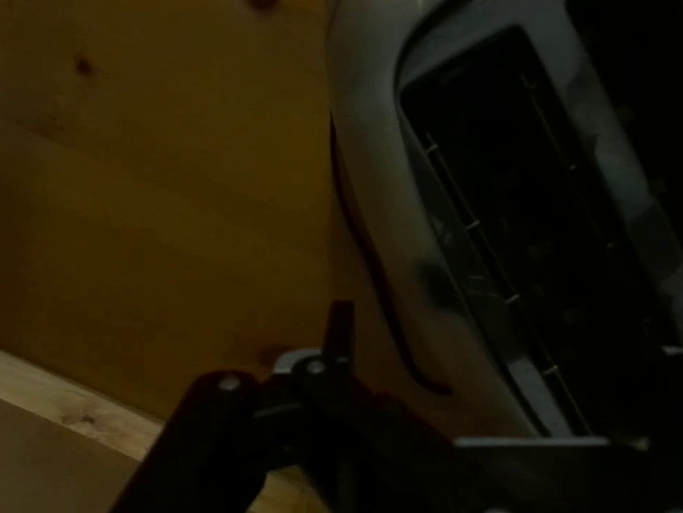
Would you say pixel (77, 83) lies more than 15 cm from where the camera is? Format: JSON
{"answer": true}
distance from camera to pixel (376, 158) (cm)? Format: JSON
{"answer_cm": 14.8}
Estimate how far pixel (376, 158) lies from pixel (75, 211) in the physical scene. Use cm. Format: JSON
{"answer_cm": 28.0}
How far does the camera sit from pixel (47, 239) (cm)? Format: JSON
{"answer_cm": 36.4}
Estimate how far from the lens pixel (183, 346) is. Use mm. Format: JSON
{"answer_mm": 360}
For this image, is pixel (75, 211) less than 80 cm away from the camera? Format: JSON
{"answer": true}
